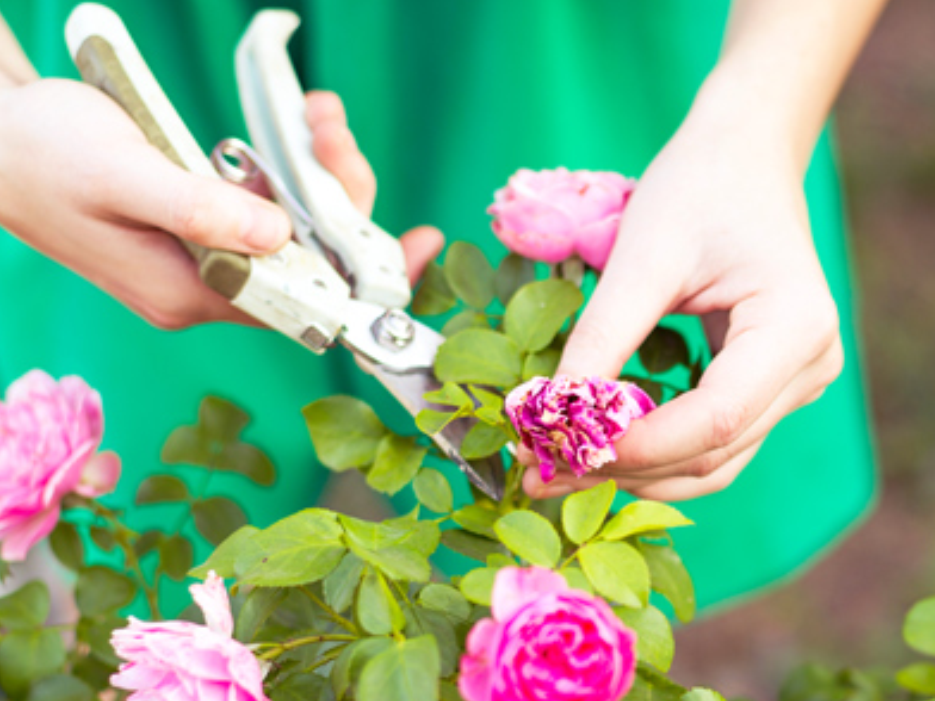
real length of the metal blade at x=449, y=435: 6.7 centimetres.
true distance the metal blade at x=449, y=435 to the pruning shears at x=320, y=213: 11.1 centimetres.
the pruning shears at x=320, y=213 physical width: 5.7 centimetres.
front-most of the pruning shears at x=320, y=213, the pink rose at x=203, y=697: The pink rose.
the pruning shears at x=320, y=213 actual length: 21.8 centimetres.
